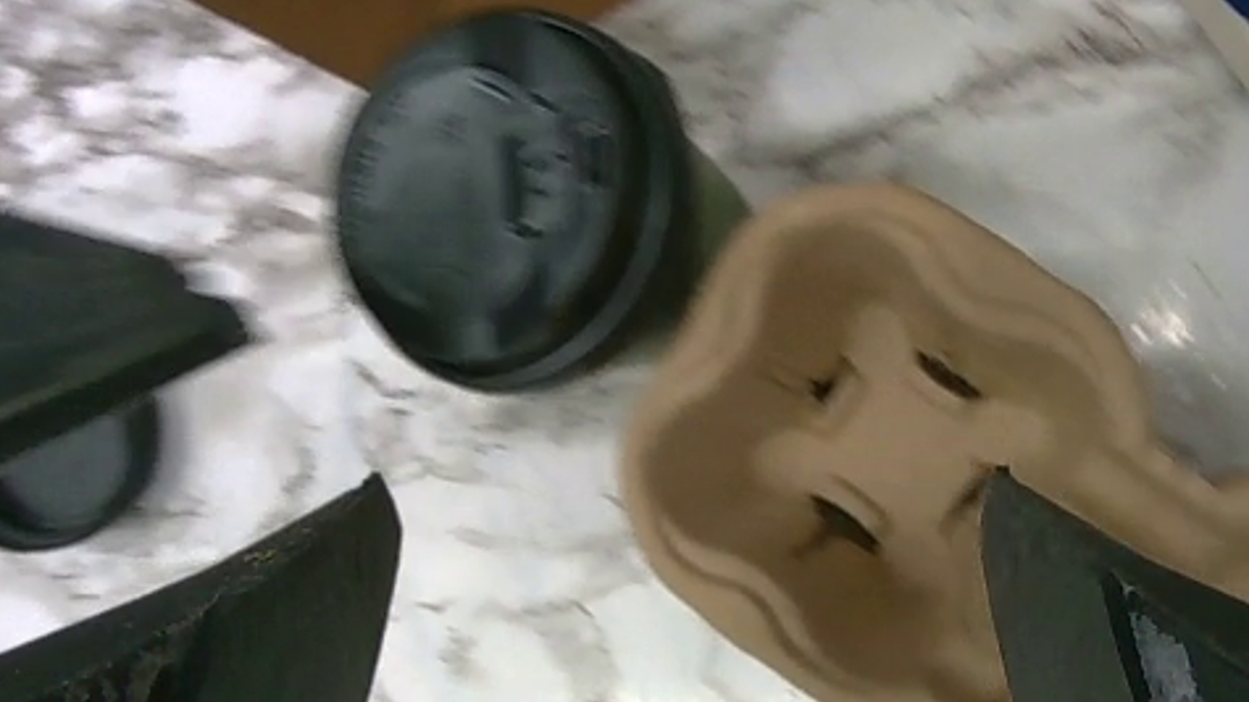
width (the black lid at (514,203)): 8 centimeters
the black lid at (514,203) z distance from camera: 23 centimeters
